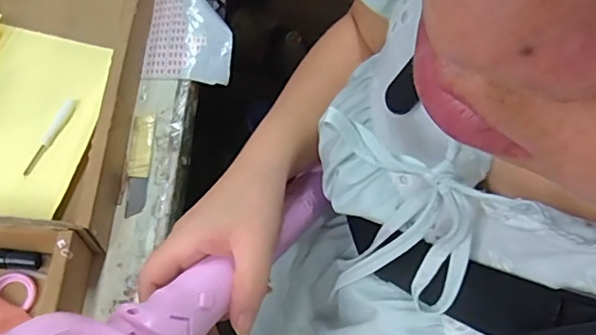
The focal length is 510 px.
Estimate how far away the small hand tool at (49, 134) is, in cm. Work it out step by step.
Edge pixels: (74, 100), (25, 177)
True size across the line of sight ≈ 8.5 cm
Size in pixels = sqrt((74 - 25)^2 + (177 - 100)^2) = 91 px
Depth = focal length * true size / size in pixels = 510 * 8.5 / 91 = 47.6 cm
